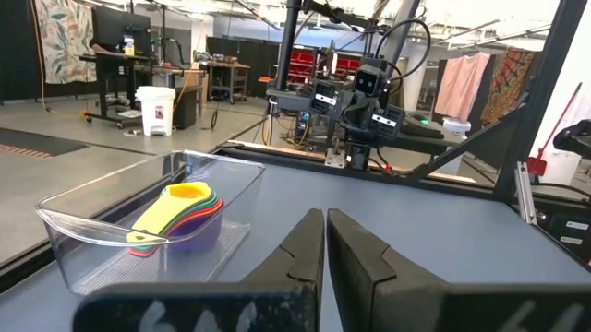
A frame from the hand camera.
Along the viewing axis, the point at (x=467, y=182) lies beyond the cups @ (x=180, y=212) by 45.3 cm.
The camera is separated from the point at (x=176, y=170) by 49.1 cm.
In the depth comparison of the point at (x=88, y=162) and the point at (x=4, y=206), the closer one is the point at (x=4, y=206).
